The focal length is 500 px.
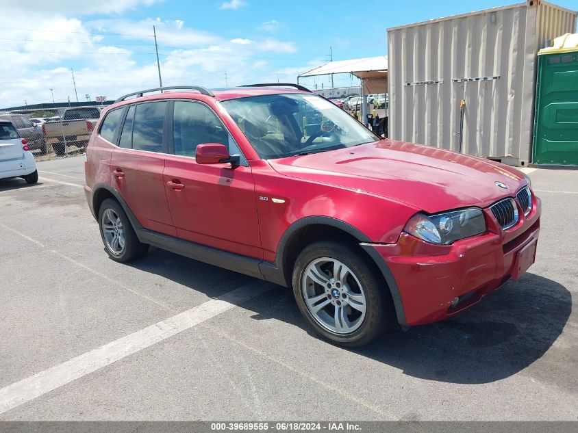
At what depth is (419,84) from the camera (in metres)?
11.8

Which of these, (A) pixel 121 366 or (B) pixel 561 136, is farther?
(B) pixel 561 136

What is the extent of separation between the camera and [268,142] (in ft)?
13.1

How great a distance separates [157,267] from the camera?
547 centimetres

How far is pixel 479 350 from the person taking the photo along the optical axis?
10.9 feet

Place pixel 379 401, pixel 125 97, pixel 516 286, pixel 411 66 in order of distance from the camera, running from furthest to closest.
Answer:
pixel 411 66
pixel 125 97
pixel 516 286
pixel 379 401

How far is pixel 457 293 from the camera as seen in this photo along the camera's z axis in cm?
296

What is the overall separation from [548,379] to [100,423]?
262 centimetres

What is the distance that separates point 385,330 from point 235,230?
1439 millimetres

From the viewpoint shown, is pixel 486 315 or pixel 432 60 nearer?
pixel 486 315

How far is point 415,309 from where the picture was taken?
302 cm

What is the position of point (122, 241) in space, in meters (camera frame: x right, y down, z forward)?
(-1.86, 0.28, 5.56)

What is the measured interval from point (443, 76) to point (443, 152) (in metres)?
7.96

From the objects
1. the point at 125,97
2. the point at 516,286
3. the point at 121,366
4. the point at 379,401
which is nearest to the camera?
the point at 379,401

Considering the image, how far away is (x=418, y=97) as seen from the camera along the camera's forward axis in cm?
1195

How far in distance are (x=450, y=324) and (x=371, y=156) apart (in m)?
1.40

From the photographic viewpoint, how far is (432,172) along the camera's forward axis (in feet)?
11.3

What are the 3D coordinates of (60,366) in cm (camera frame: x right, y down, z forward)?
(-159, 105, 345)

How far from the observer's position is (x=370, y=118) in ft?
52.9

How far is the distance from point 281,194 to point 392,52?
32.3 feet

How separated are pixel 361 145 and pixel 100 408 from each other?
2880mm

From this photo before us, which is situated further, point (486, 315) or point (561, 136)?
point (561, 136)

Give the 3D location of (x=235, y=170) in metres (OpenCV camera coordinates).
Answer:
(-0.42, -0.36, 3.92)
